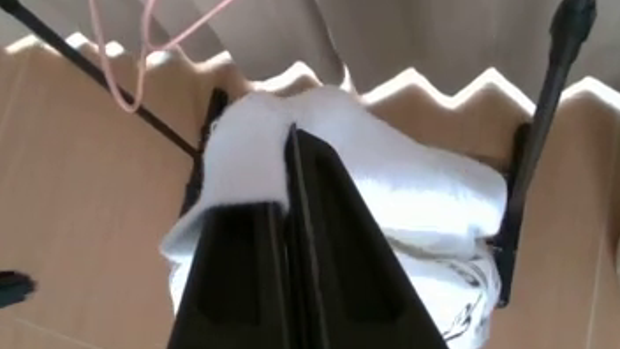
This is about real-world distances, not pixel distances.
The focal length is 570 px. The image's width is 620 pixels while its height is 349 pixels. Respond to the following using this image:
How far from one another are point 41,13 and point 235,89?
23.36 inches

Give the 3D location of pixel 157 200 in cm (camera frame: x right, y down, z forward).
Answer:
(-42.0, 7.0, 154.0)

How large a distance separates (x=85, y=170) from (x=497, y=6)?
1172 millimetres

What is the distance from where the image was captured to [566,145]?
1.345 metres

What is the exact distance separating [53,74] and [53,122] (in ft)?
0.576

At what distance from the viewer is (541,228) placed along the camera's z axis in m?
1.301

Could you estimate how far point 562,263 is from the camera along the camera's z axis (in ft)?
4.167

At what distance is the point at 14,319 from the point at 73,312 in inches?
7.70

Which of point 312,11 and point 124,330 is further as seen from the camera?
point 124,330

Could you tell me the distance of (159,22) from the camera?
54.17 inches

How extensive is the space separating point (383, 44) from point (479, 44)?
0.196m

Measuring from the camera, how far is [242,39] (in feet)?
4.388

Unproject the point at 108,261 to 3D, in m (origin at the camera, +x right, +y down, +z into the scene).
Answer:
(-0.554, 0.240, 1.521)

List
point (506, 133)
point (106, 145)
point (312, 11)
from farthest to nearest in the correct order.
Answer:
point (106, 145)
point (506, 133)
point (312, 11)

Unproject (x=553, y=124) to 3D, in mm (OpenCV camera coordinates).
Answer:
(544, -114, 1365)

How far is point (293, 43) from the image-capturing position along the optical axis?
1.365 m

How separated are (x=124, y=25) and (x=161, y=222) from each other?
54.2cm

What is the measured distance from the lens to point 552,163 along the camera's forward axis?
4.393 feet

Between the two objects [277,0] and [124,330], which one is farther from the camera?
[124,330]

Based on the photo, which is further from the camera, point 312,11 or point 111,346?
point 111,346

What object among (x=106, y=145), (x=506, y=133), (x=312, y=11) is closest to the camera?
(x=312, y=11)

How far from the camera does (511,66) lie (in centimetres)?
128.7

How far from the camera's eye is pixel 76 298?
1.513 m
